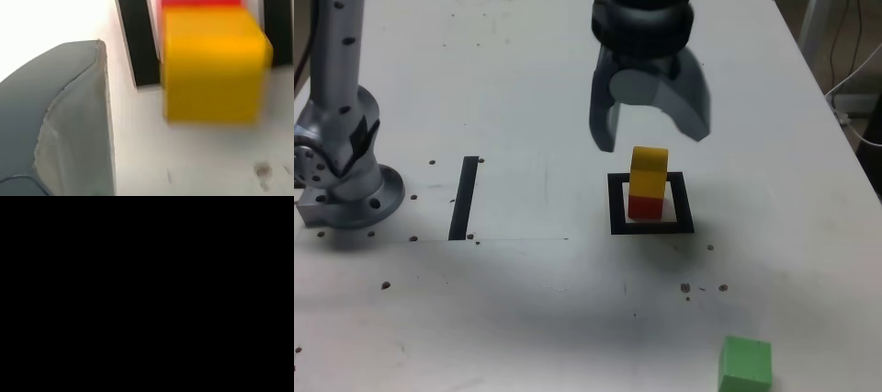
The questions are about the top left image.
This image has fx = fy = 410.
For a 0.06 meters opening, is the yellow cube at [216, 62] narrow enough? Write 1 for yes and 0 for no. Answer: 1
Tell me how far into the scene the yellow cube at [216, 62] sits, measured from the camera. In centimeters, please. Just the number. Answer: 16.4
